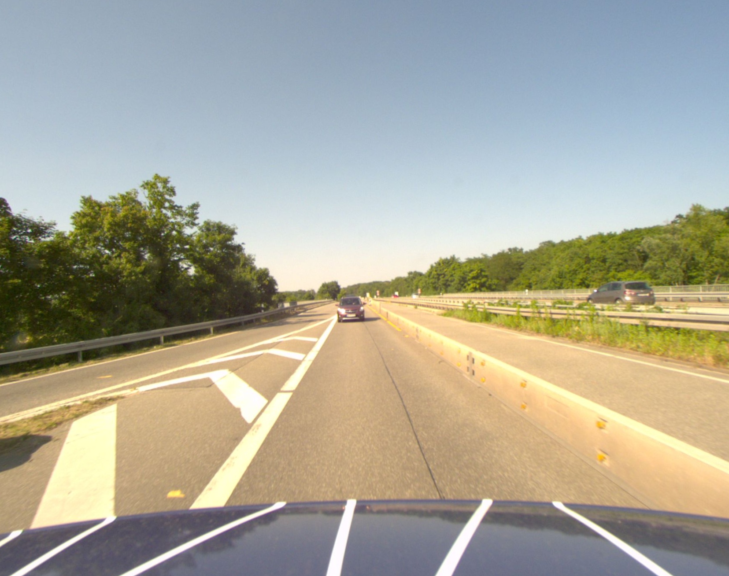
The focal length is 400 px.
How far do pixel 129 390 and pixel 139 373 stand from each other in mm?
2528

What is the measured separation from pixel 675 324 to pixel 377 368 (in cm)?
674

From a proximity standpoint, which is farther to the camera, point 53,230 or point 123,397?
point 53,230

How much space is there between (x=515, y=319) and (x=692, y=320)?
6.60 m

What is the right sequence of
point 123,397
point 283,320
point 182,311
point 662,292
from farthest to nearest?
1. point 283,320
2. point 182,311
3. point 662,292
4. point 123,397

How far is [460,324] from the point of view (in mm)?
21147

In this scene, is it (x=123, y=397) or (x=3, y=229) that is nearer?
(x=123, y=397)

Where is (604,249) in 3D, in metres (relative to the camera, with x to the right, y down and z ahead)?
(42.01, -6.66, 72.05)

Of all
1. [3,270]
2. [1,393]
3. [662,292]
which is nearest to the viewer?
[1,393]

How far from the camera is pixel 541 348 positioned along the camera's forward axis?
40.2ft

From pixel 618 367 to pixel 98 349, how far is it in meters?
15.7

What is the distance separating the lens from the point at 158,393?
7.45 m

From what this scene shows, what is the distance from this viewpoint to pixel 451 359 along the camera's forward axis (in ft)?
26.9

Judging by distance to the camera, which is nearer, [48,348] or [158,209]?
[48,348]

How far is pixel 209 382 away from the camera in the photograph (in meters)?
8.22

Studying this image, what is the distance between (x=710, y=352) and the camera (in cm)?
843

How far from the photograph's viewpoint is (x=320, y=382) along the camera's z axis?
781 centimetres

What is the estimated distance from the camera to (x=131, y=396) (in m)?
7.19

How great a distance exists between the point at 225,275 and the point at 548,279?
62533mm

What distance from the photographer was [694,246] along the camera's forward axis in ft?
178

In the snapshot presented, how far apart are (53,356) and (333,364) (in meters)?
9.32

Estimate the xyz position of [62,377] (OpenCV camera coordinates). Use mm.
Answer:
(-8747, 2588, 11231)

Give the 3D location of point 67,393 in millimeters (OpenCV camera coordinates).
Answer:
(-6525, 2302, 8506)
